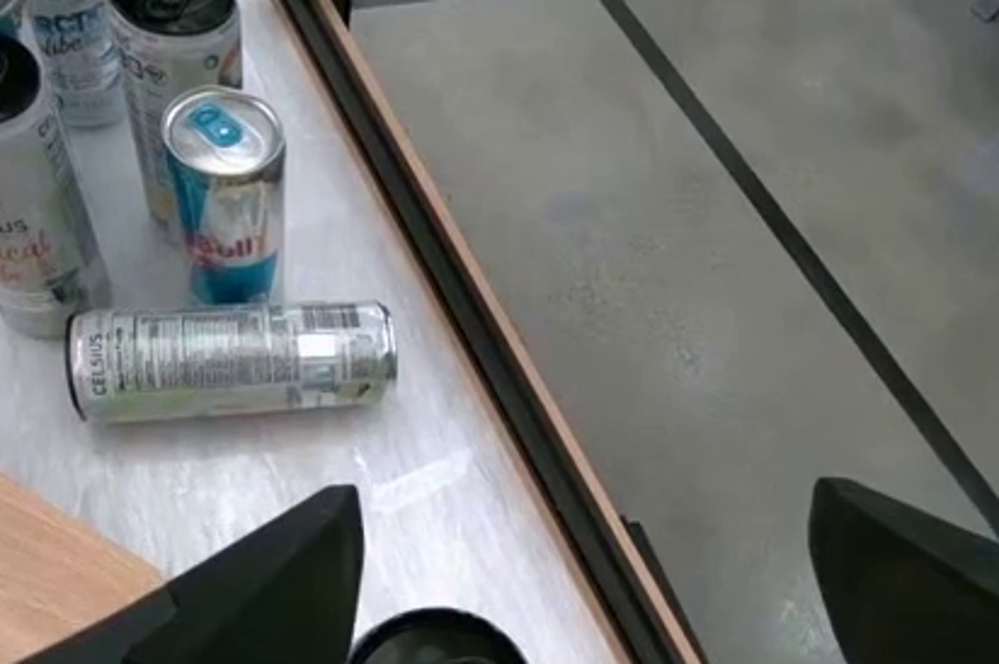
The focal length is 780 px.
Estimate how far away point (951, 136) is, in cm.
217.0
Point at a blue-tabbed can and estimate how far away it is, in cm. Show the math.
Pixel: (221, 122)
Opposite edges: (178, 204), (283, 185)
Span in the image = sqrt((283 - 178)^2 + (204 - 185)^2) = 107 px
Actual span ≈ 4.8 cm
Depth = focal length * actual span / span in the image = 780 * 4.8 / 107 = 35.0 cm
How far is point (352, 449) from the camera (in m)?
0.438
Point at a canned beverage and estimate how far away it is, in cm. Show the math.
Pixel: (156, 20)
Opposite edges: (128, 99), (242, 76)
Span in the image = sqrt((242 - 128)^2 + (99 - 76)^2) = 116 px
Actual span ≈ 5.5 cm
Depth = focal length * actual span / span in the image = 780 * 5.5 / 116 = 37.0 cm
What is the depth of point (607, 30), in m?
2.011
